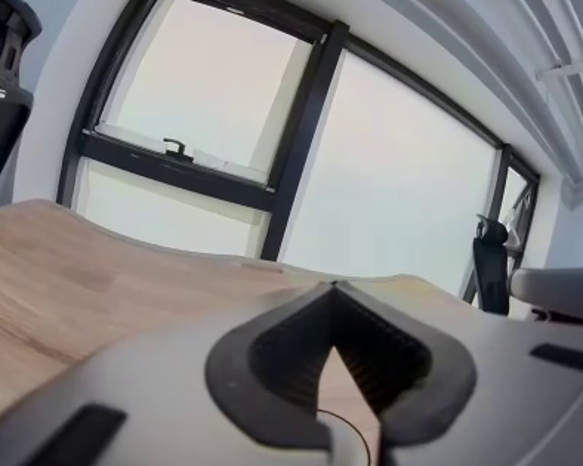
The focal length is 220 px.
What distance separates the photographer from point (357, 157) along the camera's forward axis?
99.6 cm

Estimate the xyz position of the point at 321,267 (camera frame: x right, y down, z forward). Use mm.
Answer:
(146, 170, 1115)

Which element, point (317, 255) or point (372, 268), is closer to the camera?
point (317, 255)

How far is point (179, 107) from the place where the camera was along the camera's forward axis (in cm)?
76.2

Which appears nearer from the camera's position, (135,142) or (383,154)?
(135,142)

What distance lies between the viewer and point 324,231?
1063 millimetres

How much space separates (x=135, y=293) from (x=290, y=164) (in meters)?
0.669

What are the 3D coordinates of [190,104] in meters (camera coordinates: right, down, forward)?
(-0.422, -0.485, 0.766)

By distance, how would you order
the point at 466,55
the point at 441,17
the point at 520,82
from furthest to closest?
the point at 520,82 > the point at 466,55 > the point at 441,17

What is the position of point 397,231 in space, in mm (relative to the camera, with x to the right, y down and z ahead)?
(584, 10, 1169)

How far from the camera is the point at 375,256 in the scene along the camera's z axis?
1174mm

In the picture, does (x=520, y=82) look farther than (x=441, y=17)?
Yes

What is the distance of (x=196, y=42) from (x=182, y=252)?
2.705 ft

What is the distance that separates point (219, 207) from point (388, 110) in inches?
37.53

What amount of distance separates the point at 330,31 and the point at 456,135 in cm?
104.2

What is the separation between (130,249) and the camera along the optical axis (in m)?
0.468

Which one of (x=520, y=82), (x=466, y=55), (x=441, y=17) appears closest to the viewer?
(x=441, y=17)

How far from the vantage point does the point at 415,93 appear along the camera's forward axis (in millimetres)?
964

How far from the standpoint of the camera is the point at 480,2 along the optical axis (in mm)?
391

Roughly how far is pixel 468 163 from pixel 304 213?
1.217 m

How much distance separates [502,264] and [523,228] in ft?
4.305

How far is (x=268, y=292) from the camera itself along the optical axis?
502 millimetres

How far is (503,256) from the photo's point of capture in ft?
3.205
